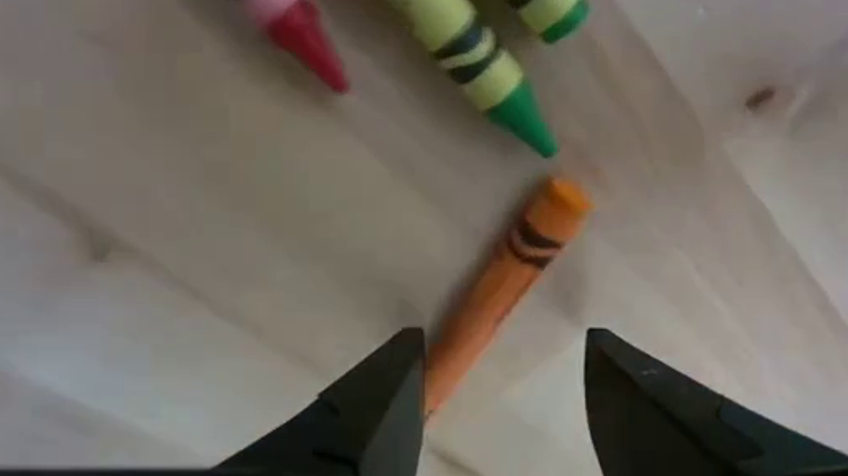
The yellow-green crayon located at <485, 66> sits 58mm from the gripper's fingertips.
